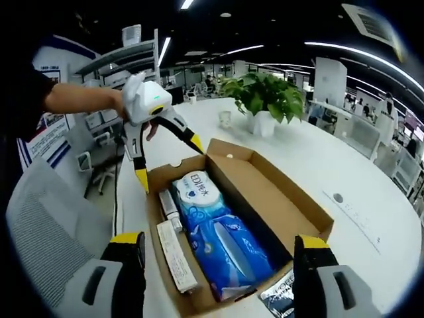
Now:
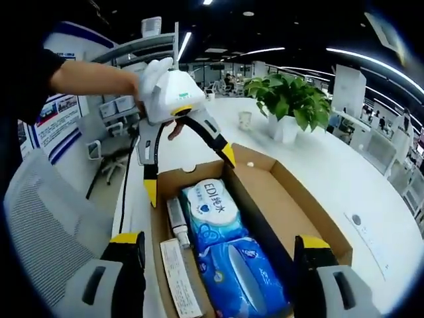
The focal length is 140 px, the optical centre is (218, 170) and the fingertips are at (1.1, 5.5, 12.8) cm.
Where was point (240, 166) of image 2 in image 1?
[220, 158]
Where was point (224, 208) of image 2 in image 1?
[208, 192]
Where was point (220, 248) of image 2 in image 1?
[207, 223]
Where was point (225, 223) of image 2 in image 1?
[210, 203]
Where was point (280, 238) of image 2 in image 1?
[260, 215]
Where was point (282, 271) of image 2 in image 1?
[264, 241]
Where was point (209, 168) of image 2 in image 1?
[193, 162]
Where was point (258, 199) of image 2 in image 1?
[238, 184]
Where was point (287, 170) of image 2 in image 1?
[265, 158]
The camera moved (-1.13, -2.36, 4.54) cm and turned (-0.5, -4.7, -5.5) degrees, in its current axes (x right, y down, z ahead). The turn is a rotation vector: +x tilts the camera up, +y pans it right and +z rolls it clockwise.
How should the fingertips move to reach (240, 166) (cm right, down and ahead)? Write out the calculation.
In image 1: (220, 158)
Lens distortion: small
Without the rotation = (220, 158) rotated by (0.5, 4.7, 5.5) degrees = (233, 158)
Shift in y = 158 - 166 = -8 px, too small to triangulate
Estimated depth ≈ 29.5 cm
Right of the camera = (x - centre x) * depth / focal length = (240 - 218) * 29.5 / 140 = 4.6 cm
Down from the camera = (y - centre y) * depth / focal length = (166 - 170) * 29.5 / 140 = -0.8 cm
Offset = (right, down, depth) - fingertips = (4.6, -0.8, 29.5) - (1.1, 5.5, 12.8) = (3.5, -6.3, 16.7) cm
Would the fingertips close on that exact spot? no
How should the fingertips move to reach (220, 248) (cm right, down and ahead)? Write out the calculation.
In image 1: (207, 223)
Lens distortion: too large to triangulate
Estimated depth ≈ 17.4 cm
Right of the camera ≈ 0.3 cm
Down from the camera ≈ 10.8 cm
Offset = (right, down, depth) - fingertips = (0.3, 10.8, 17.4) - (1.1, 5.5, 12.8) = (-0.8, 5.3, 4.6) cm
Would the fingertips close on that exact spot? no
